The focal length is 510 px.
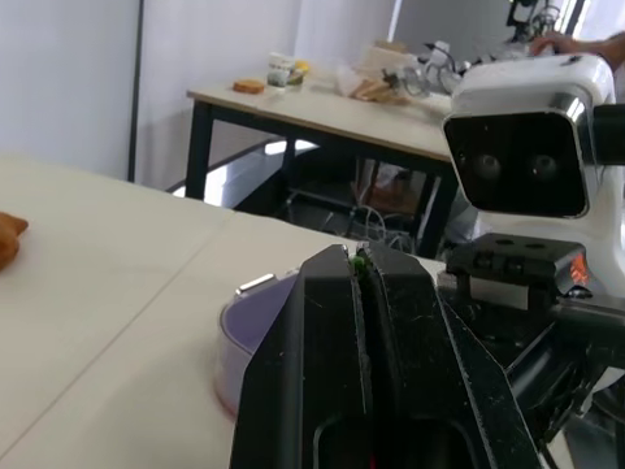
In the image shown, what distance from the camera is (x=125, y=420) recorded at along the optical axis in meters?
0.36

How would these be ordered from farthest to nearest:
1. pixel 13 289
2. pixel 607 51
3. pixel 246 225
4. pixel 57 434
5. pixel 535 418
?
pixel 607 51
pixel 246 225
pixel 13 289
pixel 57 434
pixel 535 418

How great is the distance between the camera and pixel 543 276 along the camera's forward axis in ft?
0.48

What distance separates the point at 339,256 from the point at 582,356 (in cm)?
9.5

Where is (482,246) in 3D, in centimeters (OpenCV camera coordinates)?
(5.6, 0.4, 17.0)

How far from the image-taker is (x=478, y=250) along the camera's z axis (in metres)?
0.17

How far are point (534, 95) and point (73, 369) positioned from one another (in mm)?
377

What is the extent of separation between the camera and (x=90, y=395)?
1.215 ft

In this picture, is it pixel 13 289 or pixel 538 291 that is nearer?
pixel 538 291

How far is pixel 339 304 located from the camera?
0.07m

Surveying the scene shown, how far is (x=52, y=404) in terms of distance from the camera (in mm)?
357

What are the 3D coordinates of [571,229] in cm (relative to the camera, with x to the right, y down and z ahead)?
(8.5, -0.2, 16.9)

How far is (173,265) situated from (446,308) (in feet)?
1.70

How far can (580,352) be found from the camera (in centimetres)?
14.3

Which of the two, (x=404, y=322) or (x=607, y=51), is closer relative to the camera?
(x=404, y=322)

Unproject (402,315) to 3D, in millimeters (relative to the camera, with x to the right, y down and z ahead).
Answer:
(12, 11, 69)

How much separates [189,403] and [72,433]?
3.14 inches

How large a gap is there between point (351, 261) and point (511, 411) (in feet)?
0.11

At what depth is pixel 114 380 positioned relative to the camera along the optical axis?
0.39 metres

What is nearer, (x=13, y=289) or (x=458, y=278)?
(x=458, y=278)

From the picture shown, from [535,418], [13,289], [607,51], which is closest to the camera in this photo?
[535,418]

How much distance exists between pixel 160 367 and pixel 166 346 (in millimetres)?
27

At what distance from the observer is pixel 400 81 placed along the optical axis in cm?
156.9
